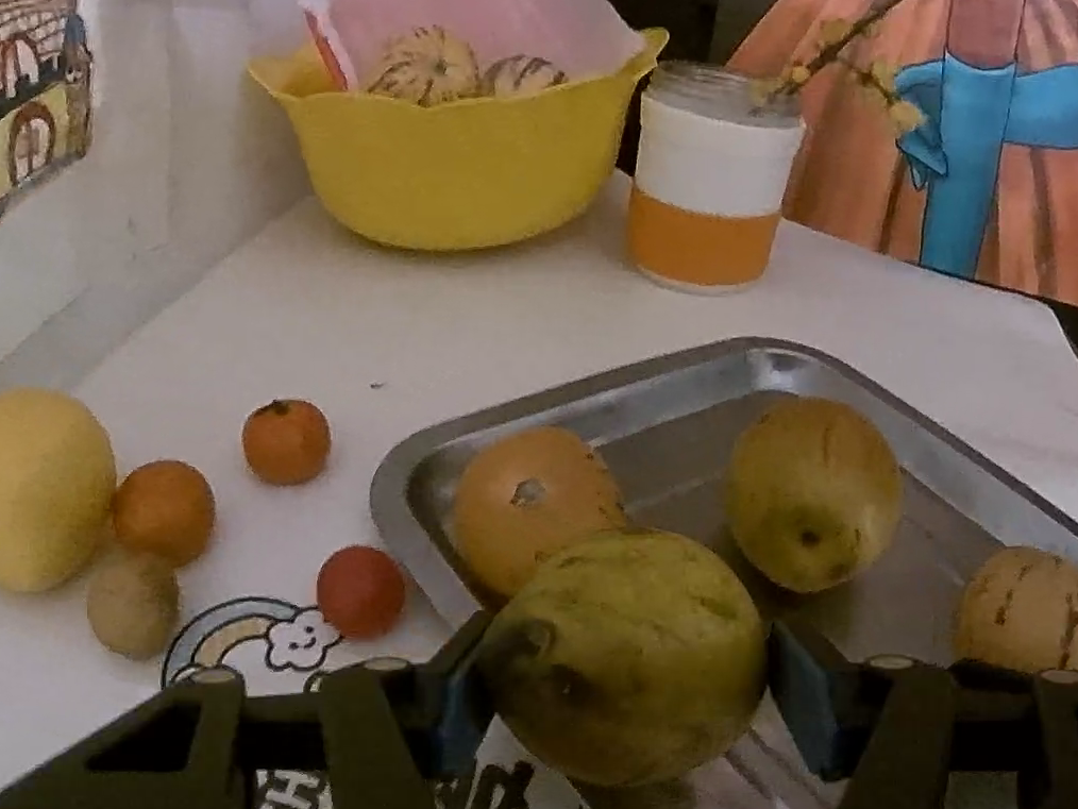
> Between the small red fruit at (361, 585) and the orange-white cup at (716, 153), what's closest to the camera?
the small red fruit
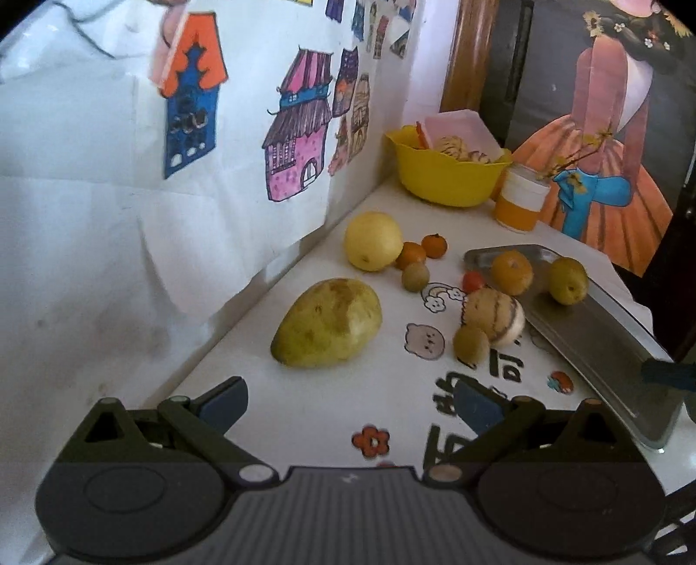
> Between the yellow bowl at (433, 175) and the kiwi at (416, 275), what's closest to the camera?
the kiwi
